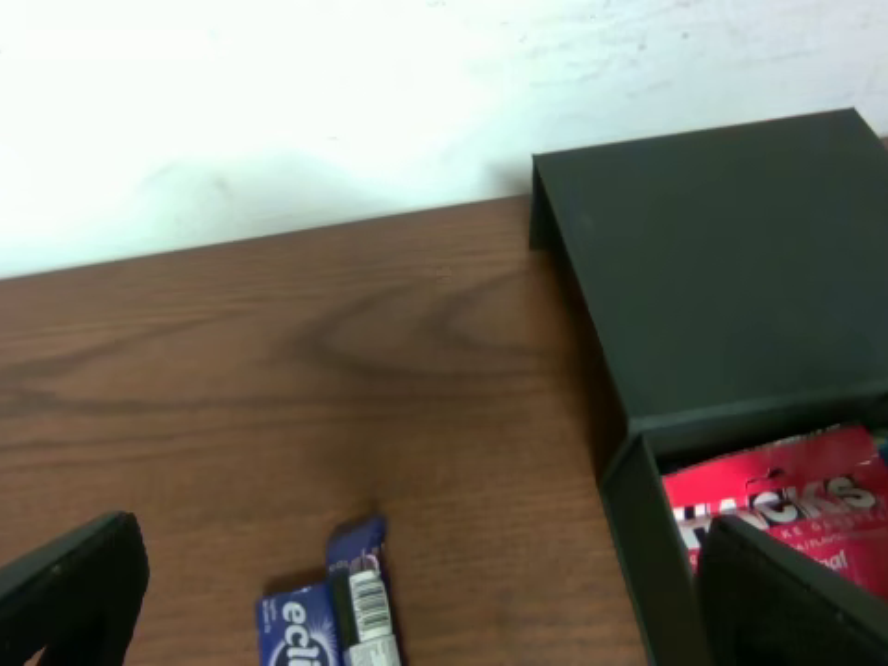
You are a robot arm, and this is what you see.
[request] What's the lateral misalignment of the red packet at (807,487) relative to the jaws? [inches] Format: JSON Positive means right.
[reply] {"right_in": 7.1}
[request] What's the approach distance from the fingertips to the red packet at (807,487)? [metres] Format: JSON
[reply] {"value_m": 0.143}
